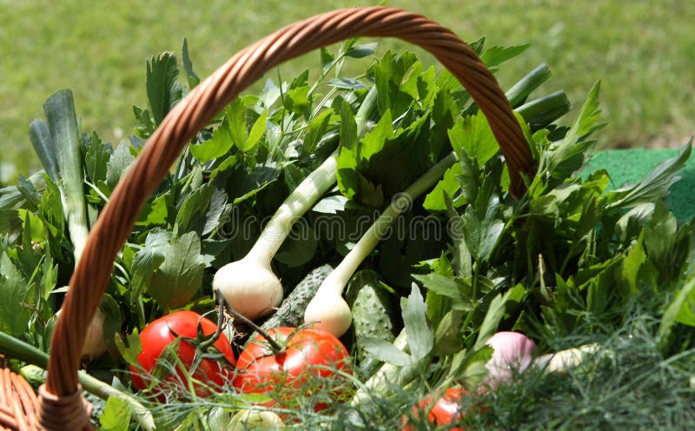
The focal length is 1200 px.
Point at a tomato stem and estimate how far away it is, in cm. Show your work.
Position in the image: (253, 326)
Opposite edges: (215, 291), (284, 352)
Size in the image = √((284 - 215)² + (352 - 291)²) = 92 px
Physical size ≈ 5.9 cm
Depth = focal length × physical size / size in the image = 1200 × 5.9 / 92 = 77.0 cm
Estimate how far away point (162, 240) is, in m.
0.825
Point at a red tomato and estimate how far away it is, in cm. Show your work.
Position in the image: (294, 364)
Opposite edges: (238, 368), (348, 360)
Size in the image = √((348 - 238)² + (368 - 360)²) = 110 px
Physical size ≈ 7.0 cm
Depth = focal length × physical size / size in the image = 1200 × 7.0 / 110 = 76.4 cm
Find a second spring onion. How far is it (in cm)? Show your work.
Position in the image: (335, 281)
Opposite edges: (314, 327), (450, 153)
Size in the image = √((450 - 314)² + (327 - 153)²) = 221 px
Physical size ≈ 15.4 cm
Depth = focal length × physical size / size in the image = 1200 × 15.4 / 221 = 83.6 cm
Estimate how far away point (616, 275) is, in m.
0.730
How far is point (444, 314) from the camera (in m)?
0.766
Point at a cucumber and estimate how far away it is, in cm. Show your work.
Position in the image: (372, 312)
Opposite edges: (368, 270), (370, 367)
Size in the image = √((370 - 368)² + (367 - 270)²) = 97 px
Physical size ≈ 6.6 cm
Depth = focal length × physical size / size in the image = 1200 × 6.6 / 97 = 81.6 cm
